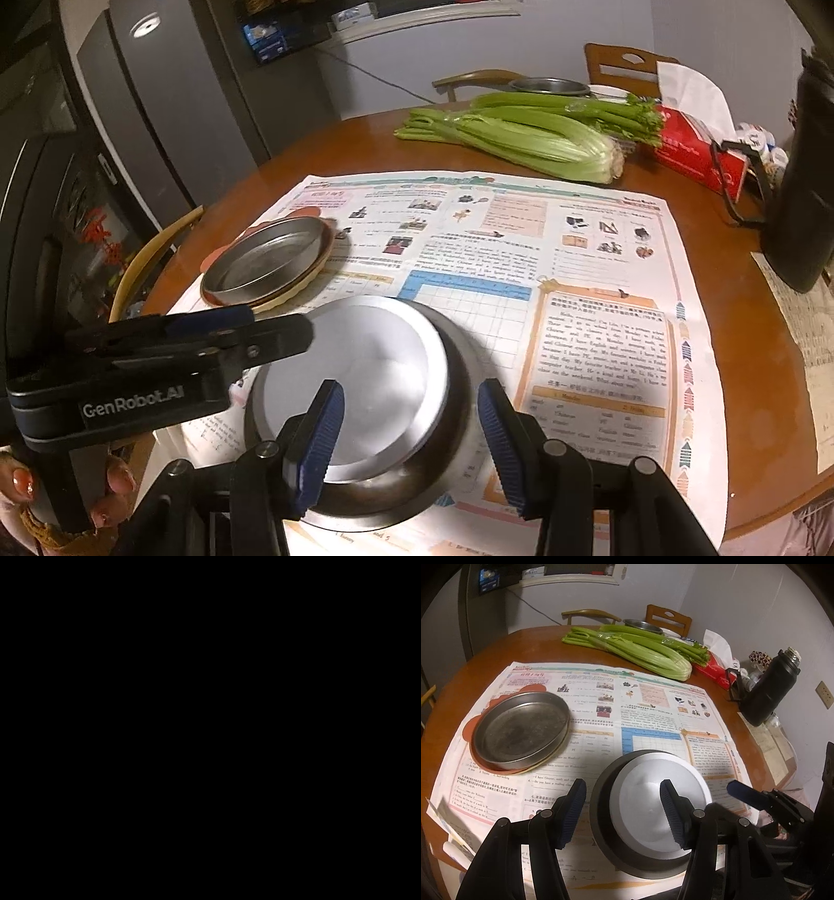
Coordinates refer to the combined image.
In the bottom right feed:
The camera sees the large printed newspaper sheet at (653, 708) at a depth of 29.9 cm.
The red tissue box at (715, 671) is at a depth of 44.2 cm.
The segment joining the shallow metal plate at (522, 729) and the large printed newspaper sheet at (653, 708) has a length of 23.2 cm.
The camera sees the upside-down metal bowl at (602, 814) at a depth of 13.0 cm.
